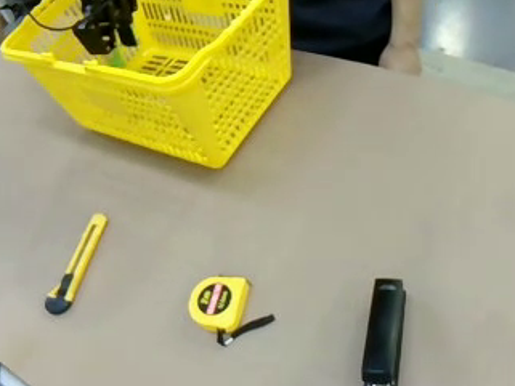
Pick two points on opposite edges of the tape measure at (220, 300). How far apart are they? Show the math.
Real size ≈ 7.1 cm
Edge pixels: (206, 280), (243, 332)
Size in pixels = sqrt((243 - 206)^2 + (332 - 280)^2) = 64 px
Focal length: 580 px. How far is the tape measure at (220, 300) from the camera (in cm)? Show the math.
Distance = focal length * real size / size in pixels = 580 * 7.1 / 64 = 64.3 cm
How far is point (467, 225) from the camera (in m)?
0.627
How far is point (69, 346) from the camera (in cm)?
64.0
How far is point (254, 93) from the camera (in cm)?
71.9
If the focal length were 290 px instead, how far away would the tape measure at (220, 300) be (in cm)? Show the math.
Distance = focal length * real size / size in pixels = 290 * 7.1 / 64 = 32.2 cm
